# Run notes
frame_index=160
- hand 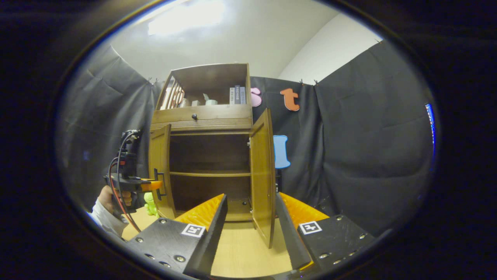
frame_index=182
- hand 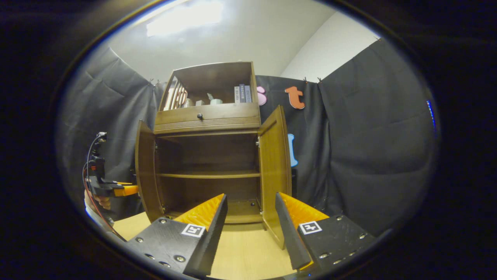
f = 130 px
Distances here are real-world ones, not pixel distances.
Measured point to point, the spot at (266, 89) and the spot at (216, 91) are 43.2 centimetres apart.
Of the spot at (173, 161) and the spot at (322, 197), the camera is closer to the spot at (173, 161).
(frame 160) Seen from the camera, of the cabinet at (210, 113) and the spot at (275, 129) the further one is the spot at (275, 129).
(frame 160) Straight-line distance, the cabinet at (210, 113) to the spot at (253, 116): 49.1 centimetres.
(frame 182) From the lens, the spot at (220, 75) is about 75.9 centimetres away.
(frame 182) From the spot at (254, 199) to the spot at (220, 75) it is 102.9 centimetres.
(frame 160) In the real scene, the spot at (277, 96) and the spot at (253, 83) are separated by 26.8 centimetres, point to point.
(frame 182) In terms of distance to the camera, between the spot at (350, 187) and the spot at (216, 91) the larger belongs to the spot at (216, 91).
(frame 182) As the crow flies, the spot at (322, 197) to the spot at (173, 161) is 115.5 centimetres.
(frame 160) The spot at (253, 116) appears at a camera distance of 96.2 centimetres.
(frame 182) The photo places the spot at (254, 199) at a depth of 78.9 centimetres.
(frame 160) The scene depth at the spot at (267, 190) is 29.2 centimetres.
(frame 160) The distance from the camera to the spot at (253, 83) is 103.8 centimetres.
